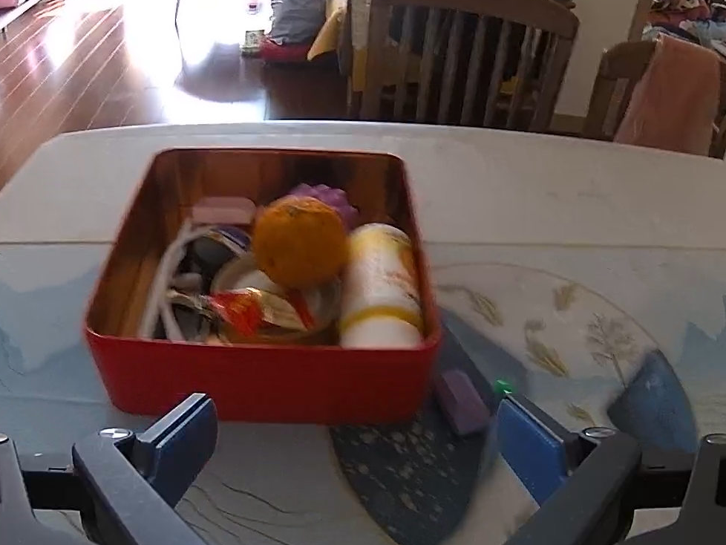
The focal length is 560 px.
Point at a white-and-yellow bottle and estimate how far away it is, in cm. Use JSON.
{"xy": [381, 288], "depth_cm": 30.4}
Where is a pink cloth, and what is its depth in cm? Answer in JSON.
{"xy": [669, 95], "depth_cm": 89.8}
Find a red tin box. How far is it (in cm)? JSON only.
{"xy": [260, 377], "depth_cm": 26.7}
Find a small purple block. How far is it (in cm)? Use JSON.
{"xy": [462, 403], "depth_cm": 29.9}
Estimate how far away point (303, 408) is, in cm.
28.6
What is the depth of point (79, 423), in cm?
27.9
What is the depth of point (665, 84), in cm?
88.9
